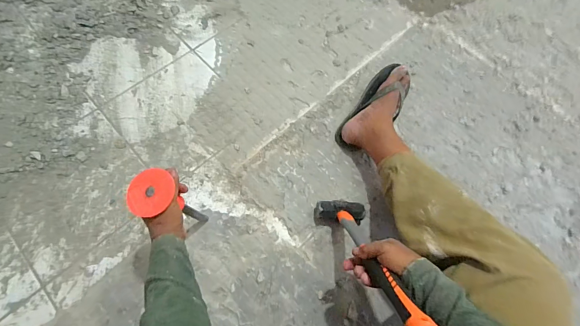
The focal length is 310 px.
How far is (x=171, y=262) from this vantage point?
0.434m

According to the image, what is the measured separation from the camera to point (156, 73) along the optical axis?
0.830 m

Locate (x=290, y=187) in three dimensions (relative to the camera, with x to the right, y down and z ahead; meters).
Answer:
(-0.003, 0.057, 0.755)

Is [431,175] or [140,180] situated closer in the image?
[140,180]

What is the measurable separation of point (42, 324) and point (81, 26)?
2.527 ft

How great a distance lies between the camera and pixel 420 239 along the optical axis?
1.876 ft

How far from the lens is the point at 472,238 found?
52.3 centimetres

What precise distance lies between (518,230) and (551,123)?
340mm

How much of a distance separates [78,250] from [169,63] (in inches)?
20.66

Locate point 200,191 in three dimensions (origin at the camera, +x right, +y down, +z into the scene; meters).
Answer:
(-0.213, 0.067, 0.721)

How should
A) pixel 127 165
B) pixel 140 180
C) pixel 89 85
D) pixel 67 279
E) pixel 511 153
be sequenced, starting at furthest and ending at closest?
pixel 511 153, pixel 89 85, pixel 127 165, pixel 67 279, pixel 140 180

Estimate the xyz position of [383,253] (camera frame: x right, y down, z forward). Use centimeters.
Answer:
(14.4, 14.0, 51.2)

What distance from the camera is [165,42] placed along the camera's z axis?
34.04 inches

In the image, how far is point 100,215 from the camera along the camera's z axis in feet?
2.189

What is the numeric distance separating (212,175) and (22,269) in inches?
16.84

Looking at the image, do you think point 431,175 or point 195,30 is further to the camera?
point 195,30

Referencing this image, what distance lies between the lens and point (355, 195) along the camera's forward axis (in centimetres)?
76.9

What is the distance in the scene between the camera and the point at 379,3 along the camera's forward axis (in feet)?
3.318

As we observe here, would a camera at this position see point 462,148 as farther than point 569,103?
No

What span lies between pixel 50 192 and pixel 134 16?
1.812 ft

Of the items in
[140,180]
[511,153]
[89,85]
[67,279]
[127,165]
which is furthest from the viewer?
[511,153]

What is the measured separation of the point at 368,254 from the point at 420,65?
0.644 metres

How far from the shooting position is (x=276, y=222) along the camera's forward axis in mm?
721
